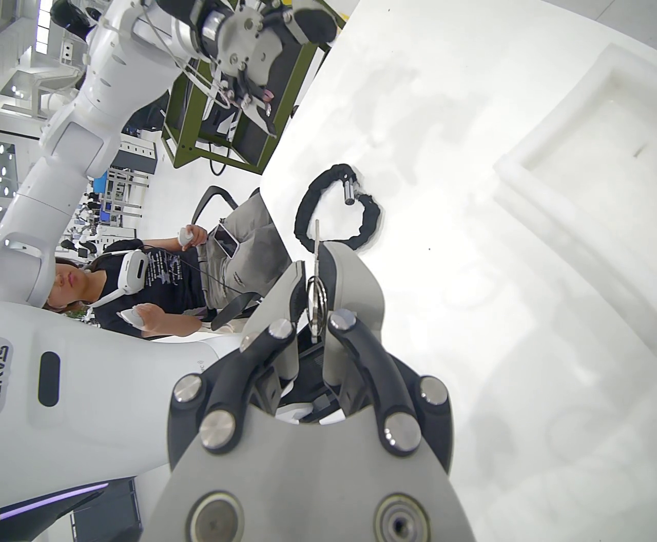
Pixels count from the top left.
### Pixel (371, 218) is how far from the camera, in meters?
Close to 0.430 m.

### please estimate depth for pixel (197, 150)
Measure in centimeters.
The depth is 88.5 cm.

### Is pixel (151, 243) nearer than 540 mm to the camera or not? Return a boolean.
False

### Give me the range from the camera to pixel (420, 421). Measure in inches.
Roughly 2.5 in from the viewpoint.

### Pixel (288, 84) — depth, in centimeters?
Looks like 91.0 cm.

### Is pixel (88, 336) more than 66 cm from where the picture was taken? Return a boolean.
False

